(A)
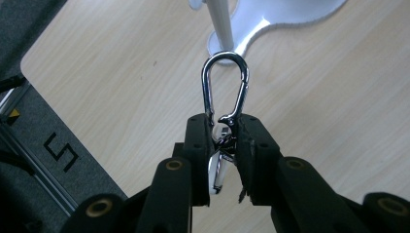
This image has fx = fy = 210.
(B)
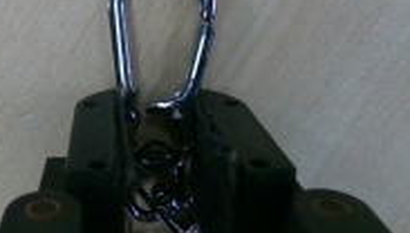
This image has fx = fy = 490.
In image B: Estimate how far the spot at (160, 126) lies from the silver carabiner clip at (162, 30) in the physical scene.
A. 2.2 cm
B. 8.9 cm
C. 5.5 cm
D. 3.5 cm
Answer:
A
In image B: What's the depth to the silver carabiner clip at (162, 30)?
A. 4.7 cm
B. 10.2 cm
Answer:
B
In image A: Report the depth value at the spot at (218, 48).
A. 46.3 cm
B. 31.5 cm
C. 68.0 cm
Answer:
B
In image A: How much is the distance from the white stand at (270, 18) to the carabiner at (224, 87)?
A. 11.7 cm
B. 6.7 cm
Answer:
A
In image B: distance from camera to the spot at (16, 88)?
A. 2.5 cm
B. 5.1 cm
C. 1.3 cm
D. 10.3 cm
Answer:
D
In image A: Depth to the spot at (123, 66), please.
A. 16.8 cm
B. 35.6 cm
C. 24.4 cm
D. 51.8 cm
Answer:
B
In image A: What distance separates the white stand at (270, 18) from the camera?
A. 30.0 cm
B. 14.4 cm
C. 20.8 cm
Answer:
A
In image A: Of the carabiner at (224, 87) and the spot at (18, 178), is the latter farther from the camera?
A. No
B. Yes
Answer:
B
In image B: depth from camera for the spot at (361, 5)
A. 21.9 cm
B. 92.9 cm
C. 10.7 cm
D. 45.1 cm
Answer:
C
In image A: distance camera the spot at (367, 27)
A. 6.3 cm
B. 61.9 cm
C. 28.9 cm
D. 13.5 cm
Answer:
C
